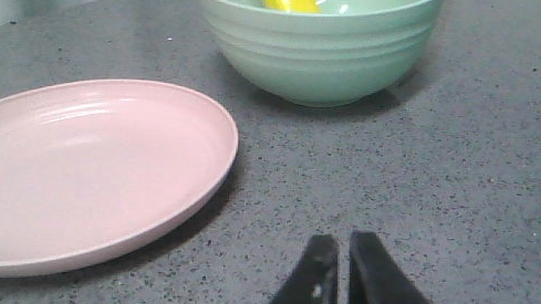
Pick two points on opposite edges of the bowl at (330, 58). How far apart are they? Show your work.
Physical size ≈ 16.1 cm
Edge pixels: (209, 24), (434, 24)
Size in pixels = 434 − 209 = 225 px
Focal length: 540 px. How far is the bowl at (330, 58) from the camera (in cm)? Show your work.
Depth = focal length × physical size ÷ size in pixels = 540 × 16.1 ÷ 225 = 38.6 cm
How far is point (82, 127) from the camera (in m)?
0.395
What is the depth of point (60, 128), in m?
0.392
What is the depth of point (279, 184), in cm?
35.5
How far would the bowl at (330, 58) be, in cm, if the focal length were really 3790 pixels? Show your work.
Depth = focal length × physical size ÷ size in pixels = 3790 × 16.1 ÷ 225 = 271.2 cm
